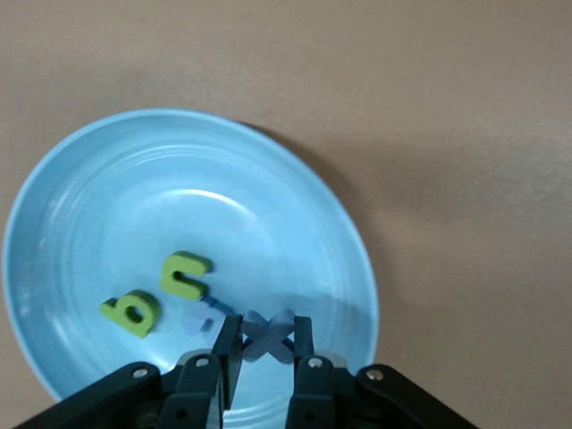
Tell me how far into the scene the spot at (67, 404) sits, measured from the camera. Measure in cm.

approximately 9.5 cm

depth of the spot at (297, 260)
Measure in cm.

approximately 17.8 cm

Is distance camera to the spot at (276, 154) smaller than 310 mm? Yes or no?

yes

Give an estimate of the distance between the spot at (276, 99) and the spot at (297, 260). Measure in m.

approximately 0.081 m

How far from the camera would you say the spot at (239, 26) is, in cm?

approximately 16.4 cm

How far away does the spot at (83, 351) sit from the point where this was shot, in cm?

approximately 20.6 cm

